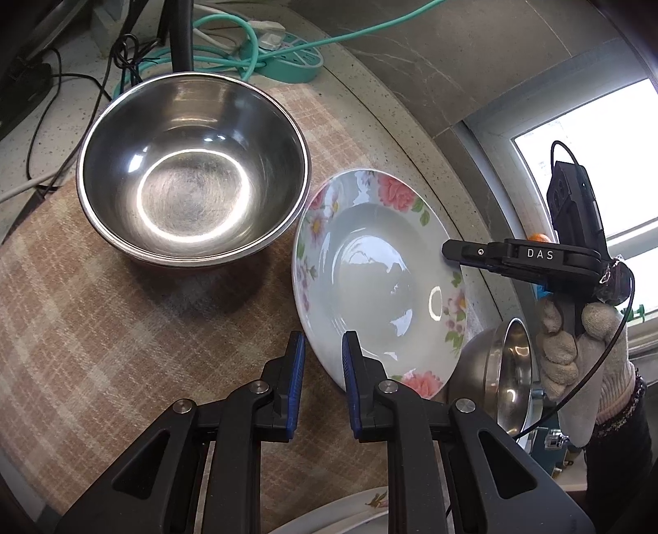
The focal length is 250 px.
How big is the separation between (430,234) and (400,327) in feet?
0.302

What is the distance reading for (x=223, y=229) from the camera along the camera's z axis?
132 mm

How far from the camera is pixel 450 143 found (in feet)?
1.011

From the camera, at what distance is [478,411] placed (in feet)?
0.197

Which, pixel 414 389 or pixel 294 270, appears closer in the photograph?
pixel 294 270

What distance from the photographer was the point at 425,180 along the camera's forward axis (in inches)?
14.21

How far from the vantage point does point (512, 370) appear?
0.225m

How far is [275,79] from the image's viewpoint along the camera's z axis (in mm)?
245

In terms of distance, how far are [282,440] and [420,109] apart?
40.6cm

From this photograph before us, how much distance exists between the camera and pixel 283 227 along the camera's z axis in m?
0.102

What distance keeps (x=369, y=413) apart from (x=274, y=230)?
0.077m

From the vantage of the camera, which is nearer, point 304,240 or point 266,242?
point 266,242

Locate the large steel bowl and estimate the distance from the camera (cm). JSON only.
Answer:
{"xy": [193, 164], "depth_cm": 12.5}

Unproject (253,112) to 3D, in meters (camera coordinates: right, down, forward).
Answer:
(-0.040, -0.091, 0.118)

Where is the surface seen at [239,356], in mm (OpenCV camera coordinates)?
(-49, 48, 134)

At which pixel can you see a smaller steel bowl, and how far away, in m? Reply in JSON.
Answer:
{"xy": [508, 370], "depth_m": 0.226}

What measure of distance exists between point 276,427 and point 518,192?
1.750 feet

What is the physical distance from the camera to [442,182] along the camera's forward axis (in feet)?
1.134

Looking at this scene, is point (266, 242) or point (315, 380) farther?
point (315, 380)
